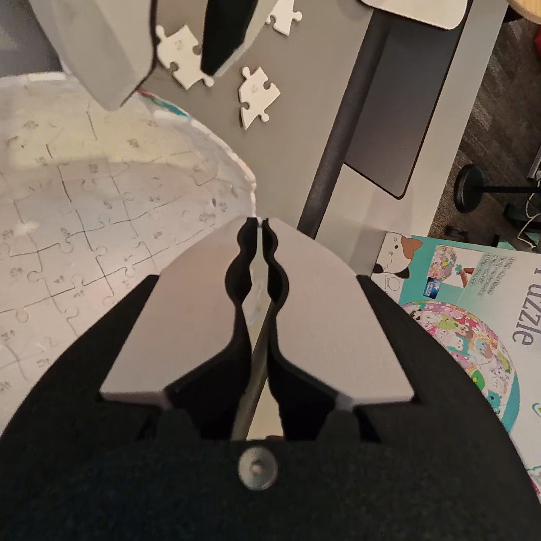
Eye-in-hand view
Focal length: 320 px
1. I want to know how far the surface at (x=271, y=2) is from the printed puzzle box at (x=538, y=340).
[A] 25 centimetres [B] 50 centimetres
[A] 25 centimetres
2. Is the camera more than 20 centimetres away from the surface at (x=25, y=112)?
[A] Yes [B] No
[B] No
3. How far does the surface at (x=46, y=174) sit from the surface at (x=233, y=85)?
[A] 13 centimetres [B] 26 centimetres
[A] 13 centimetres
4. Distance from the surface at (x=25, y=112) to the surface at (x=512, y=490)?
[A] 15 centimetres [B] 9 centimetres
[A] 15 centimetres
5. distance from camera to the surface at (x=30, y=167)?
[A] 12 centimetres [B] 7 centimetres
[A] 12 centimetres
